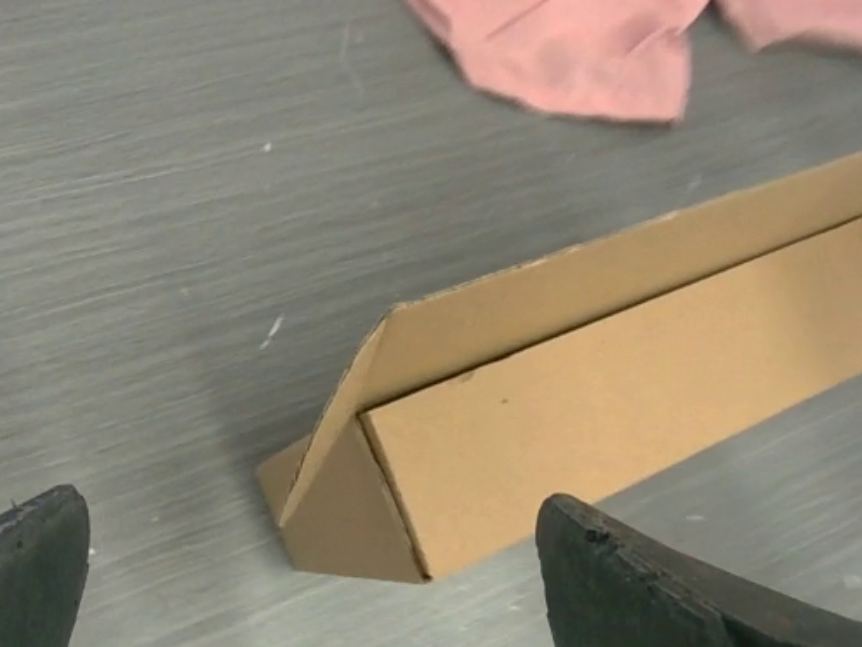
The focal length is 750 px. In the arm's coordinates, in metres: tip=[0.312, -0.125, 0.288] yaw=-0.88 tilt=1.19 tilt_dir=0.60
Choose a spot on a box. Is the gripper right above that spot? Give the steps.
Box: pixel (694, 320)
Where the gripper would land: (206, 598)
Offset right in the image: about 0.166 m
Offset up in the image: about 0.092 m
Image right, in the arm's axes = (cos(yaw), sin(yaw)) = (cos(-0.88), sin(-0.88)) = (0.637, -0.771)
Image up, in the arm's axes = (-sin(yaw), cos(yaw)) = (0.771, 0.637)
Move = offset right * image right + offset up * image up = 0.166 * (0.637, -0.771) + 0.092 * (0.771, 0.637) = (0.177, -0.069) m
Goal = tip + move = (0.312, -0.125) + (0.177, -0.069) = (0.489, -0.194) m
Distance to move = sqrt(0.177^2 + (-0.069)^2) = 0.190 m
Lined up (within 0.02 m)? 0.190 >= 0.02, so no
